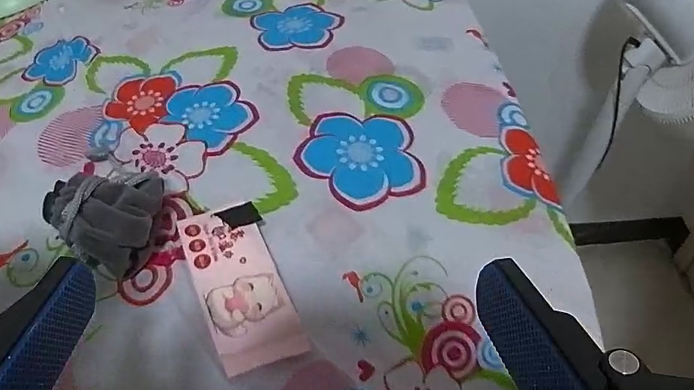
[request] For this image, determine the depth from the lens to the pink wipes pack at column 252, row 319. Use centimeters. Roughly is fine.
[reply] Maybe 19 cm.
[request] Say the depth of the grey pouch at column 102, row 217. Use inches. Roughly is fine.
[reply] Looks like 8 in.
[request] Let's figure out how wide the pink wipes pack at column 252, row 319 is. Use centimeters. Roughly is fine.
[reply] I'd put it at 4 cm.
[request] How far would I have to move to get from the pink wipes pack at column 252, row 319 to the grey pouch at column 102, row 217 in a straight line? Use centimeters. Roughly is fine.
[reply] I get 9 cm.
